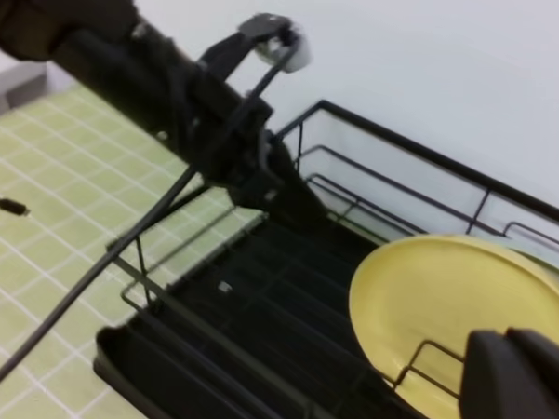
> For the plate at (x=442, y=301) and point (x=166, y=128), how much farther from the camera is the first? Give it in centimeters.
Roughly 9.1 cm
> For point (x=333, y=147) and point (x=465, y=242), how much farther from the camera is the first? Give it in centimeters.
Roughly 26.8 cm
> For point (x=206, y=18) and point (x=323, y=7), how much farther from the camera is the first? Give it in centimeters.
Roughly 10.5 cm
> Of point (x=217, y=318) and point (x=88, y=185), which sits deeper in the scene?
Point (x=88, y=185)
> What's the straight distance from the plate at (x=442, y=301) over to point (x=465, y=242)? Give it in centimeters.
Roughly 6.7 cm
